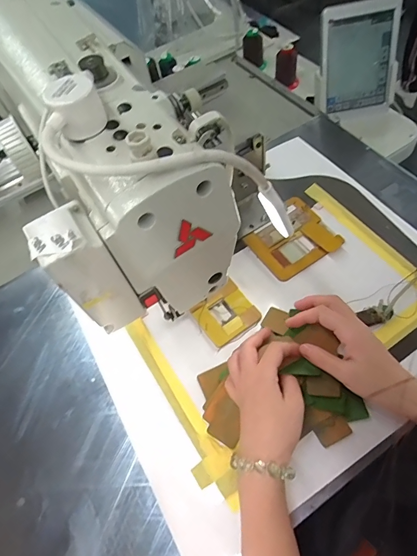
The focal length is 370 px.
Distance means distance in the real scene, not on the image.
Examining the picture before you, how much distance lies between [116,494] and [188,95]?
0.41 meters

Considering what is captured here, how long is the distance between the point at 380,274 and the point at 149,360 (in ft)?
1.07

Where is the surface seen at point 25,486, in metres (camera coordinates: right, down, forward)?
(-0.199, 0.227, 0.413)

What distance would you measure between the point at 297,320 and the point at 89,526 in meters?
0.30

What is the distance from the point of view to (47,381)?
471 millimetres

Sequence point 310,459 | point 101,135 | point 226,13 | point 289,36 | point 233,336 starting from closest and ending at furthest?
1. point 101,135
2. point 310,459
3. point 233,336
4. point 226,13
5. point 289,36

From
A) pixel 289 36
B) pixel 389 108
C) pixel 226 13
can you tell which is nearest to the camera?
pixel 389 108

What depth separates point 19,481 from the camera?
0.41 m

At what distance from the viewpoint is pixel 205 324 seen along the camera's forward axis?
47.2cm

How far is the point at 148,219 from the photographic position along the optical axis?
0.875 ft

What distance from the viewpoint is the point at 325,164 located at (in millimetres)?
610

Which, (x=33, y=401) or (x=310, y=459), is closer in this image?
(x=310, y=459)

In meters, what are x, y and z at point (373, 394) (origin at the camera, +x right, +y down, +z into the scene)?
(0.162, 0.114, 0.363)

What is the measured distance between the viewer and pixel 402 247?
0.51 metres

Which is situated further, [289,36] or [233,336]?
[289,36]

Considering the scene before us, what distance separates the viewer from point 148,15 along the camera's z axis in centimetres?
89.9

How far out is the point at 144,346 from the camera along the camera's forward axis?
47.5 centimetres

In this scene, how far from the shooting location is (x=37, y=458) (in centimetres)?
42.7

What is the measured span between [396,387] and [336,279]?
0.17 meters

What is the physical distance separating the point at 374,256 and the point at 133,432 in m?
0.38

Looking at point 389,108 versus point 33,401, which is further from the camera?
point 389,108

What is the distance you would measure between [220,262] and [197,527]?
0.901ft

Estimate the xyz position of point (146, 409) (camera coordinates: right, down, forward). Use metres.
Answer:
(-0.074, 0.157, 0.445)
